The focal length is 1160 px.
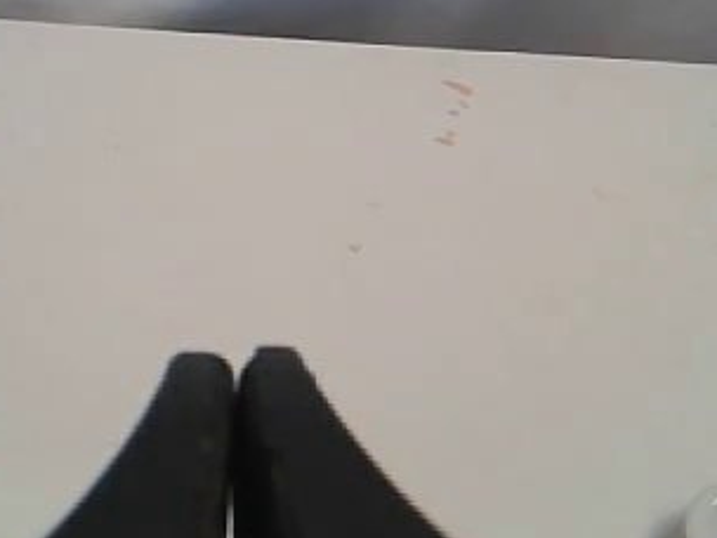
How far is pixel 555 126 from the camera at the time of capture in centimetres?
63.0

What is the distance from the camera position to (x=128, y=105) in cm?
60.8

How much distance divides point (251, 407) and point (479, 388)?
331 mm

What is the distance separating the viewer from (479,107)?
64.2cm

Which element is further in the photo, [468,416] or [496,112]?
[496,112]

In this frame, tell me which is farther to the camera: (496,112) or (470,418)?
(496,112)

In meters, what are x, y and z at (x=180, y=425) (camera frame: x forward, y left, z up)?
(0.108, 0.016, -0.015)

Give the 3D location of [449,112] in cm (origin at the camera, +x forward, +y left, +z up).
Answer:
(63.2, -4.9, 8.5)

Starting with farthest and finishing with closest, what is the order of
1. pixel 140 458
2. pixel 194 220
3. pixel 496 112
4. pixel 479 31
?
pixel 479 31 > pixel 496 112 > pixel 194 220 > pixel 140 458

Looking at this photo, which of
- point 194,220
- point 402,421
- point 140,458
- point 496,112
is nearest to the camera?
point 140,458

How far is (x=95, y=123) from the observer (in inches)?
23.09

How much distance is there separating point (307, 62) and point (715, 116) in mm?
226

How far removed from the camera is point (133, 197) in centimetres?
52.7

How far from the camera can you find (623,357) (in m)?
0.464

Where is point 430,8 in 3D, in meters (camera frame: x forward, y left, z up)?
(0.835, -0.052, 0.188)

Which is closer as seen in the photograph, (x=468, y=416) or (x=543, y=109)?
(x=468, y=416)

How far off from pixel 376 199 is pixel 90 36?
24.1 cm

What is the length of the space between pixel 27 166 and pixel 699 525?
33.2 centimetres

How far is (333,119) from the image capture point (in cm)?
61.2

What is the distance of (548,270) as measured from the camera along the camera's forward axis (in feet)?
1.670

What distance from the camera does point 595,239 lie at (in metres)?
0.535

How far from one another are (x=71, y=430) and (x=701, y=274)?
27.6 cm
